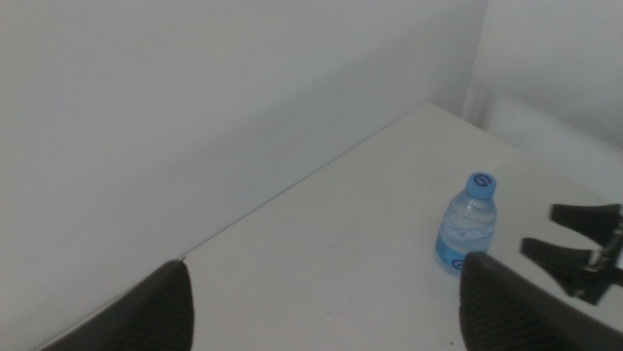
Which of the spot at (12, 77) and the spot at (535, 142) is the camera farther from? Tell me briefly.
The spot at (535, 142) sits farther back.
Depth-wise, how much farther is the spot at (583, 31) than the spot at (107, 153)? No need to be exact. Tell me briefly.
That's about 21 cm.
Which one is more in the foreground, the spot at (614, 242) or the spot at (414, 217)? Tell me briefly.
The spot at (614, 242) is closer.
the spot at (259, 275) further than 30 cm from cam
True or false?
True.
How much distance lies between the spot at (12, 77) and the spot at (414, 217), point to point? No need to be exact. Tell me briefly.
Around 55 cm, point to point.
